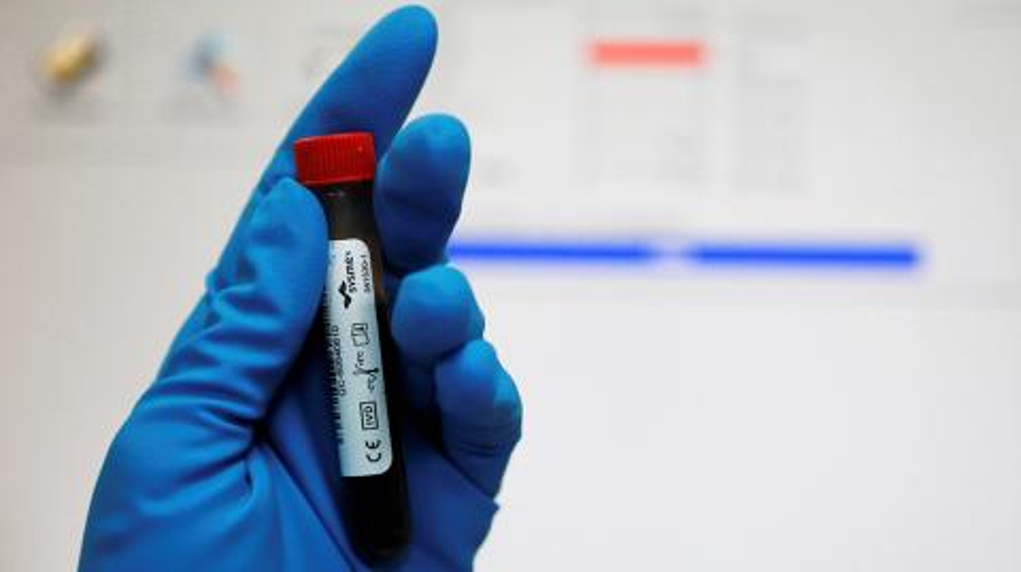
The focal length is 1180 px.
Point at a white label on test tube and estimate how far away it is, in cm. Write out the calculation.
Position in the image: (356, 362)
Edges: (345, 241), (366, 475)
Apparent span = sqrt((366 - 345)**2 + (475 - 241)**2) = 235 px
Actual span ~ 4.5 cm
Depth = focal length * actual span / apparent span = 1180 * 4.5 / 235 = 22.6 cm
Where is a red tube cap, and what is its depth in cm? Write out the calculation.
Position in the image: (335, 158)
Edges: (294, 162), (375, 156)
Apparent span = sqrt((375 - 294)**2 + (162 - 156)**2) = 81 px
Actual span ~ 1.6 cm
Depth = focal length * actual span / apparent span = 1180 * 1.6 / 81 = 23.3 cm
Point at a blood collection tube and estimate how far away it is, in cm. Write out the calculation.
Position in the image: (358, 345)
Edges: (337, 137), (383, 558)
Apparent span = sqrt((383 - 337)**2 + (558 - 137)**2) = 424 px
Actual span ~ 8.1 cm
Depth = focal length * actual span / apparent span = 1180 * 8.1 / 424 = 22.5 cm
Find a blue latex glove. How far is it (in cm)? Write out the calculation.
Position in the image: (271, 379)
Edges: (220, 566), (432, 22)
Apparent span = sqrt((432 - 220)**2 + (566 - 22)**2) = 584 px
Actual span ~ 11.7 cm
Depth = focal length * actual span / apparent span = 1180 * 11.7 / 584 = 23.6 cm
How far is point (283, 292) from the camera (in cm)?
23.1
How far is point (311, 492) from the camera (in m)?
0.24
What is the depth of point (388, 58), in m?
0.24
